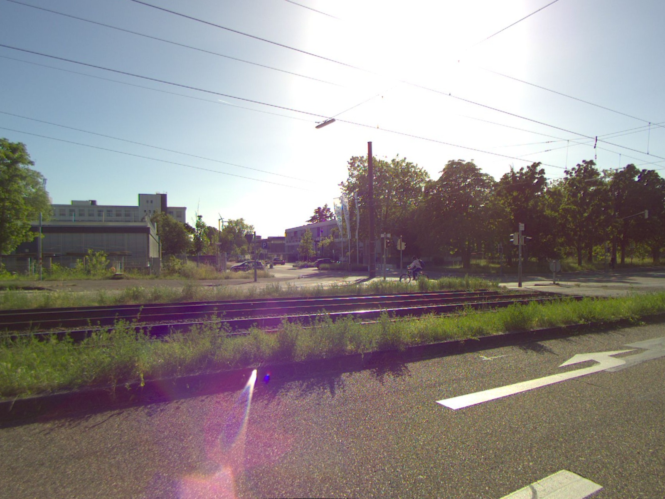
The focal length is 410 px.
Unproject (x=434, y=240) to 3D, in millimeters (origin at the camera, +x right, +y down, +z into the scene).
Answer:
(12021, -1057, 49148)

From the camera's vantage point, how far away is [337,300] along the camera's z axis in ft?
44.9

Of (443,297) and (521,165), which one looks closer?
(443,297)

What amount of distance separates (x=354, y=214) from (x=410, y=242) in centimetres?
972

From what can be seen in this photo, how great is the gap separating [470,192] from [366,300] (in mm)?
38900

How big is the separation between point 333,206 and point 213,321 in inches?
2050

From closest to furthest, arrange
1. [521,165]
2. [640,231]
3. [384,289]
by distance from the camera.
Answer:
1. [384,289]
2. [521,165]
3. [640,231]

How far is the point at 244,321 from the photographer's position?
8.65m

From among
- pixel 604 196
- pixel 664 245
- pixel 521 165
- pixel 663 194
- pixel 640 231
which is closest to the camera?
pixel 521 165

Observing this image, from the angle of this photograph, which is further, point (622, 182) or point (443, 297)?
point (622, 182)

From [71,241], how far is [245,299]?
3729 centimetres

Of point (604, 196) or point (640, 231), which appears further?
point (640, 231)

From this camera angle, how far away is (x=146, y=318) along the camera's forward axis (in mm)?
9028

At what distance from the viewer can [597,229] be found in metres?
54.7

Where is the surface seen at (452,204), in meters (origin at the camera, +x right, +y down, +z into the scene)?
(13.61, -4.86, 47.37)

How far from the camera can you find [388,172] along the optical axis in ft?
208

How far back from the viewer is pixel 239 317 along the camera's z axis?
28.5 feet

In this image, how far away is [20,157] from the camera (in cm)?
2167

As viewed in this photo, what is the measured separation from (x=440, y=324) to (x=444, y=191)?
141 feet

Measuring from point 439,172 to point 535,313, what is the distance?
4536 centimetres

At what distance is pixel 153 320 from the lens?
8.41 meters

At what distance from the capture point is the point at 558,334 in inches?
313

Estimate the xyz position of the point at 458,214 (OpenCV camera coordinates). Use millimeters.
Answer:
(13614, -3664, 45397)
